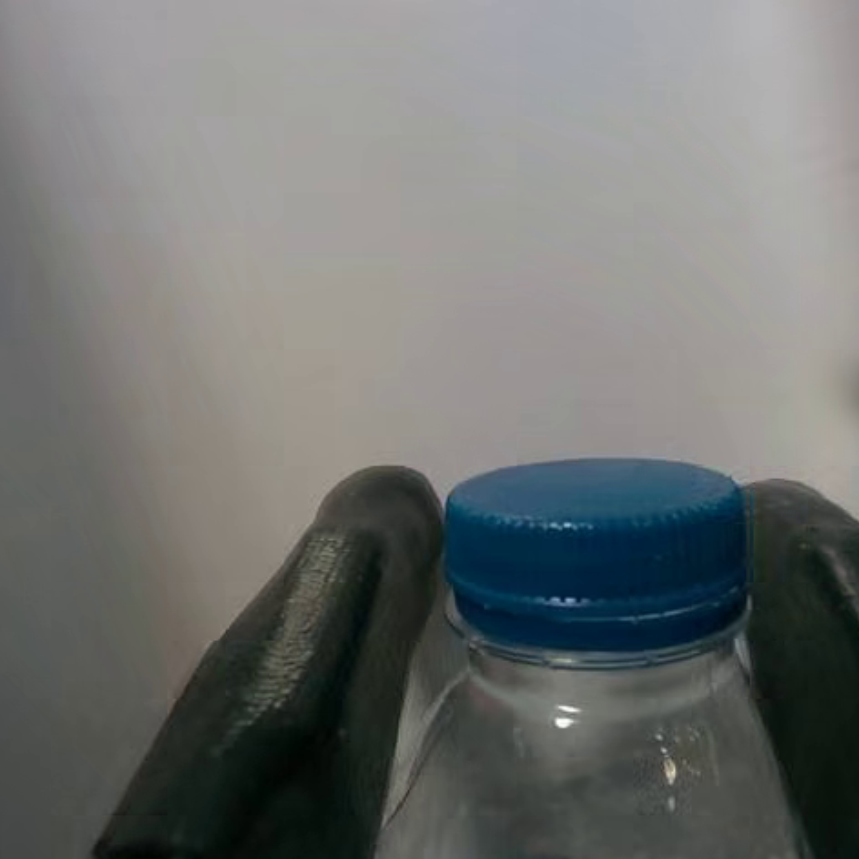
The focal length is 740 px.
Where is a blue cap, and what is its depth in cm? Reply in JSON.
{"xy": [594, 546], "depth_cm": 6.9}
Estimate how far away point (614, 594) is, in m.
0.069
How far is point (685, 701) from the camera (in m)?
0.076
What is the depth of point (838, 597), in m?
0.068
